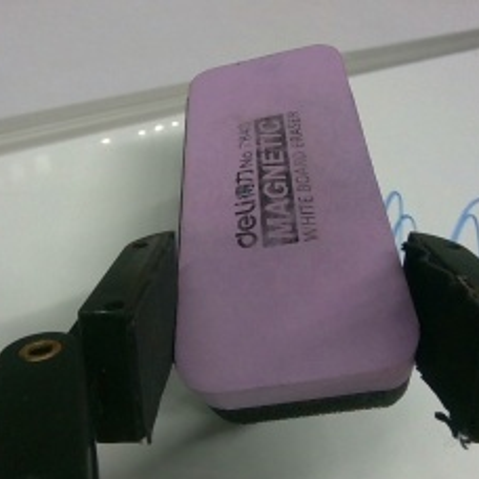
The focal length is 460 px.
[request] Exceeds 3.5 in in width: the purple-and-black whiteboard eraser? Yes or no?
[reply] no
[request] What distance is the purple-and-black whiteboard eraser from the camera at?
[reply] 3 in
